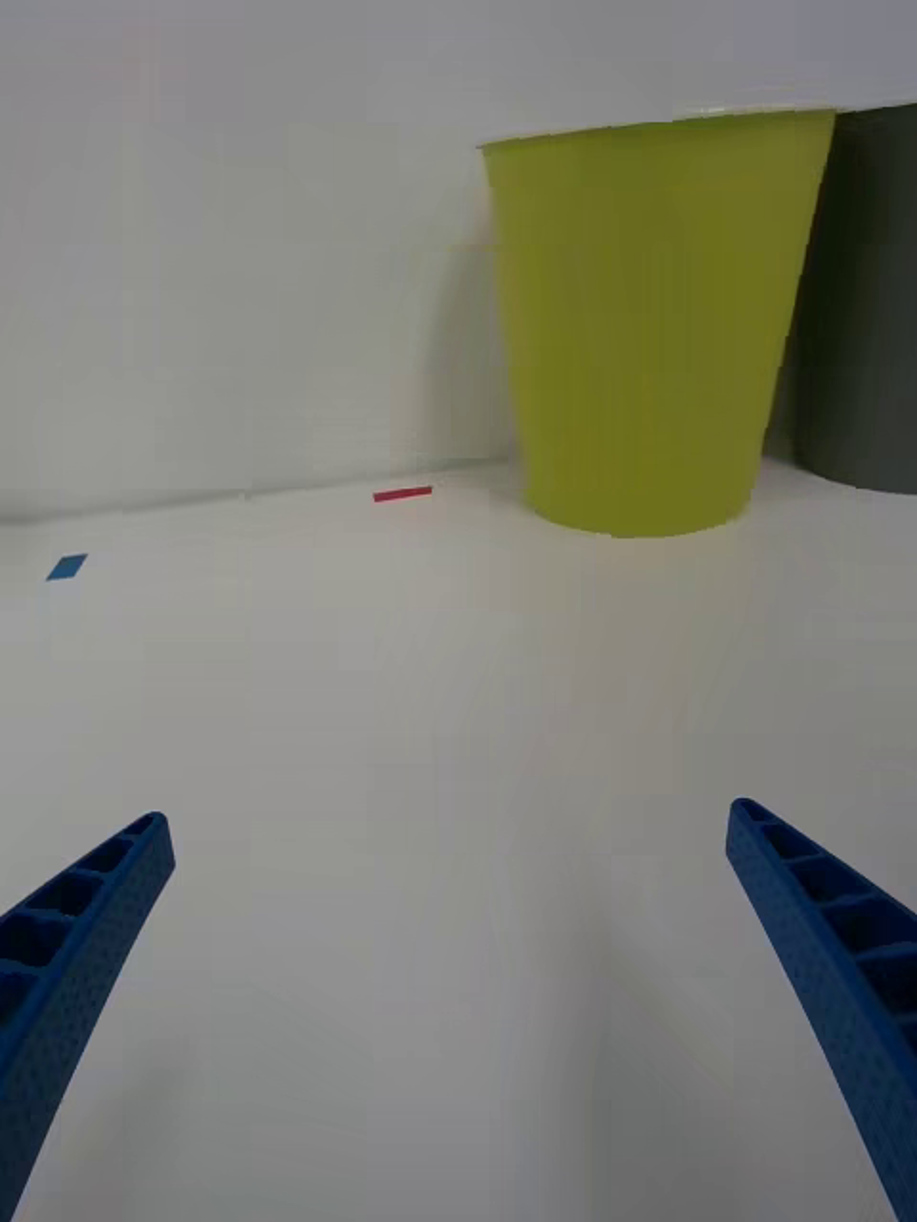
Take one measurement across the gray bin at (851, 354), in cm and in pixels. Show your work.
Real size ≈ 22.6 cm
Edges: (852, 113), (852, 484)
Size in the image = 484 - 113 = 371 px
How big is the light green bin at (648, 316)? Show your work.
Real size ≈ 22.7 cm
Edges: (657, 124), (703, 526)
Size in the image = √((703 - 657)² + (526 - 124)²) = 405 px
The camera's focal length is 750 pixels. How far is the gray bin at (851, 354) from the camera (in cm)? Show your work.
Distance = focal length · real size / size in the image = 750 · 22.6 / 371 = 45.7 cm
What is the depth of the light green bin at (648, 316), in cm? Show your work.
Distance = focal length · real size / size in the image = 750 · 22.7 / 405 = 42.0 cm
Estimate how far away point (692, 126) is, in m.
0.352
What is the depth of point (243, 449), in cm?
59.3
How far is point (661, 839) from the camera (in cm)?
26.8
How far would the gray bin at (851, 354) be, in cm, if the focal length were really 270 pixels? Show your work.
Distance = focal length · real size / size in the image = 270 · 22.6 / 371 = 16.4 cm
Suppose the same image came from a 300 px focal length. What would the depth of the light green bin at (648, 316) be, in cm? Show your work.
Distance = focal length · real size / size in the image = 300 · 22.7 / 405 = 16.8 cm
